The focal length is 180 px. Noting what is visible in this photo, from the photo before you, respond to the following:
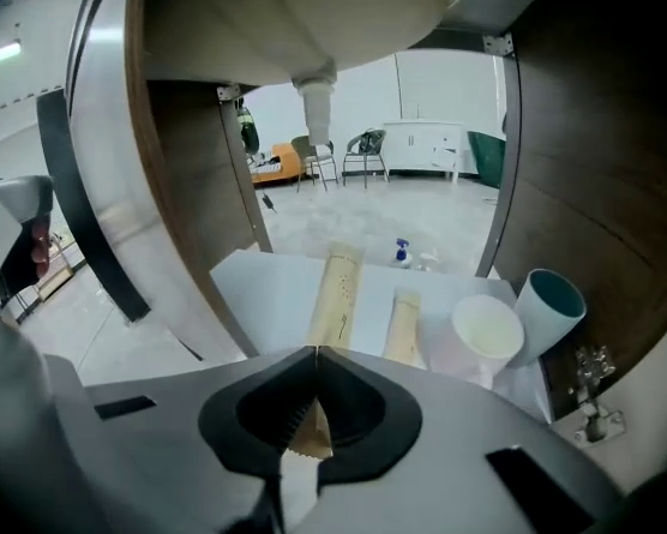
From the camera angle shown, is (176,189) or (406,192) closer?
(176,189)

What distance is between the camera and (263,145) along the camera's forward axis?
2.861 meters

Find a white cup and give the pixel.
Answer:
(487, 331)

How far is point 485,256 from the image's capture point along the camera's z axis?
416 mm

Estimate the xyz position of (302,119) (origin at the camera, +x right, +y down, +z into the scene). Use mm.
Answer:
(-477, -2429, 2440)

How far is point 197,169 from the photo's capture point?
352 millimetres

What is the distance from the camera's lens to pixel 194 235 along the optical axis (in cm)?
38.6

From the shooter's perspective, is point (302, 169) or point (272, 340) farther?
point (302, 169)

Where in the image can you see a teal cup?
[552, 300]

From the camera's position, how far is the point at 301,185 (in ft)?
8.528

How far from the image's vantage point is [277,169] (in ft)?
8.172

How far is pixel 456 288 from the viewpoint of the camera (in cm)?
29.7

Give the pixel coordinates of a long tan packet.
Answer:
(337,291)

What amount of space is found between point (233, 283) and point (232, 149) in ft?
1.302

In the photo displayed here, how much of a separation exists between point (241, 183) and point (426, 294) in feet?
1.889

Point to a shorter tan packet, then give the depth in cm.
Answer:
(402, 324), 25.1 cm

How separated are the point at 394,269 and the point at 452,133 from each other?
2492 mm

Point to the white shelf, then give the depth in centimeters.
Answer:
(264, 291), 35.4 centimeters

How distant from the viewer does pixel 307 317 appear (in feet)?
0.957

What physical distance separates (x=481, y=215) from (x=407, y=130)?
4.890 feet

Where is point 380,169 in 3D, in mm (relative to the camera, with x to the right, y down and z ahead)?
(778, -1552, 2660)

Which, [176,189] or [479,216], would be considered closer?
[176,189]
